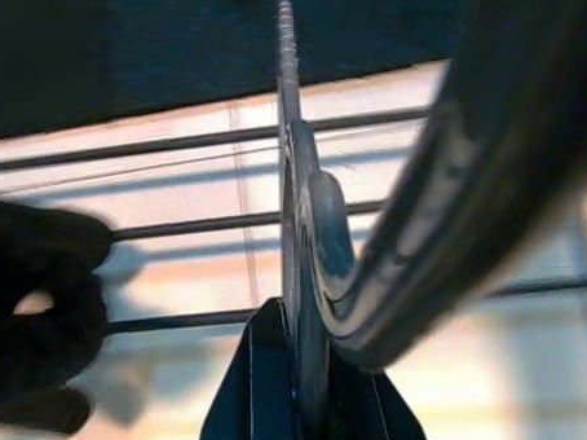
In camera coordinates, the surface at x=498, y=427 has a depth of 0.625 m.
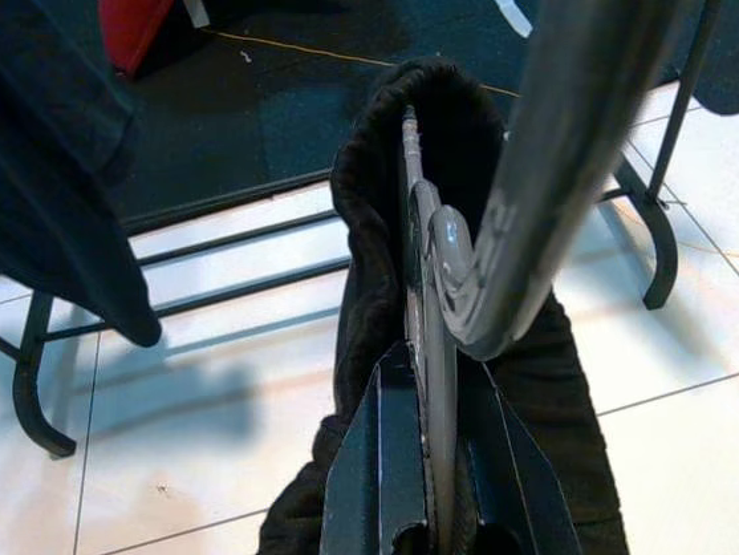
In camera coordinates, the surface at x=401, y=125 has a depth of 0.126 m.
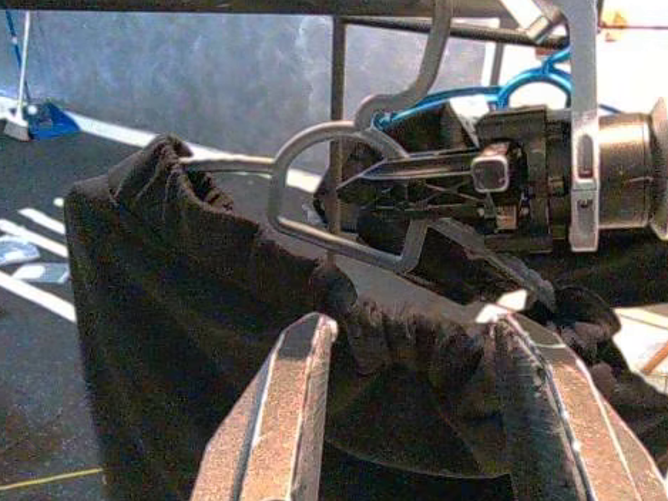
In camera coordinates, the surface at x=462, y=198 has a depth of 0.251 m.
